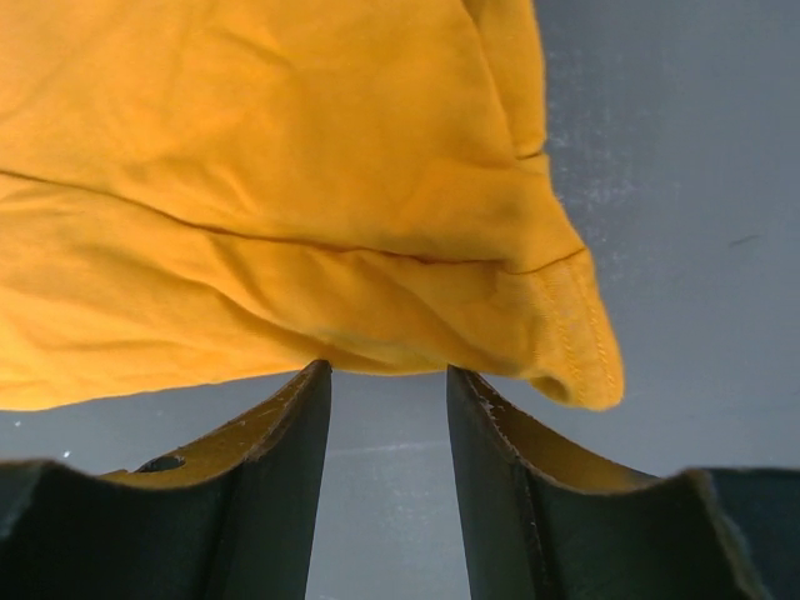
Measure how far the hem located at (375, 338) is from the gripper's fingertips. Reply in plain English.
Estimated at 18 mm.
